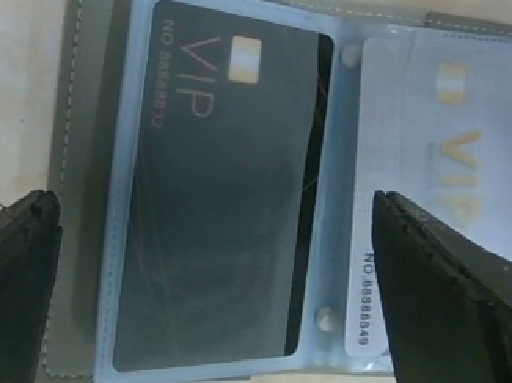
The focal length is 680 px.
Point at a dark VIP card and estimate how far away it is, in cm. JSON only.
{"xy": [236, 87], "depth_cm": 16.4}
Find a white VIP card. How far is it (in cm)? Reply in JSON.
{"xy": [462, 112], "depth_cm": 18.4}
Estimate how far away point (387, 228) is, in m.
0.137
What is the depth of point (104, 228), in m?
0.154
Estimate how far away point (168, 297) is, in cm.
15.8
